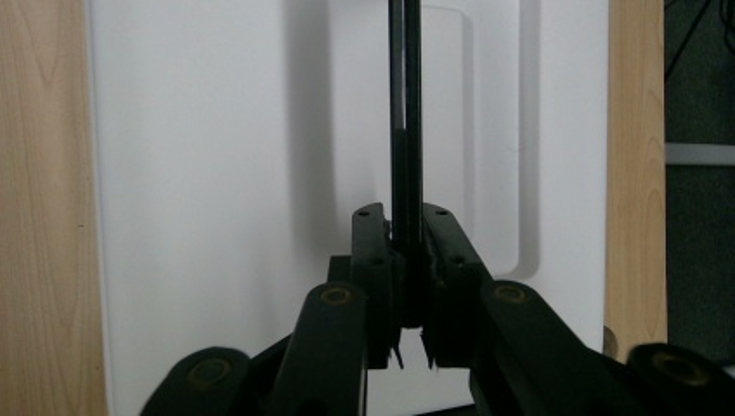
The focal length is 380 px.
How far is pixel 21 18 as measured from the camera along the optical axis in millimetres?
211

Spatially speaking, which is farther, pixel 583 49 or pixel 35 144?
pixel 35 144

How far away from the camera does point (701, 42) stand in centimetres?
118.2

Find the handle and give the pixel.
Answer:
(403,130)

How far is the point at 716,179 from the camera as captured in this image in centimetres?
122.0

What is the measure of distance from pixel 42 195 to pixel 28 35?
0.090m

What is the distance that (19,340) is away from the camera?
0.220 m

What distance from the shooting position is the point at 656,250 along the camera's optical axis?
348 millimetres

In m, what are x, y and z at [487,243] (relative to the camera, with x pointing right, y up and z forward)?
(0.045, -0.013, 0.141)

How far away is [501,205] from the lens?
0.463 ft

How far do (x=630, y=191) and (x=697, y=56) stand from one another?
1256 millimetres

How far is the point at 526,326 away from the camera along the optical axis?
0.208 ft

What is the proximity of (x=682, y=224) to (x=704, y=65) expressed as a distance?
0.512 metres

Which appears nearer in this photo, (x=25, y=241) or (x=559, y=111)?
(x=559, y=111)

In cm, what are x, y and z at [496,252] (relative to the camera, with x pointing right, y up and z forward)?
(4.9, -1.7, 14.2)

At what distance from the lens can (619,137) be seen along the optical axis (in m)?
0.331

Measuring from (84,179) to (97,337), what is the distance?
0.319 ft
